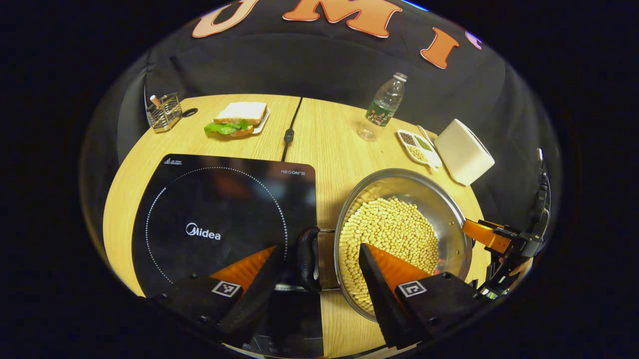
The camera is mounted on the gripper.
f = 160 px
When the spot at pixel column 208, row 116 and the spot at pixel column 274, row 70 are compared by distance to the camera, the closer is the spot at pixel column 208, row 116.
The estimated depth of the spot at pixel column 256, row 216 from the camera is 0.167m.
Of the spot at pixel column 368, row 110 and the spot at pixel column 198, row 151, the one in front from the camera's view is the spot at pixel column 198, row 151.
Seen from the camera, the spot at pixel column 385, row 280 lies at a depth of 0.080m.
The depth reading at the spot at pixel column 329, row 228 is 0.185m.
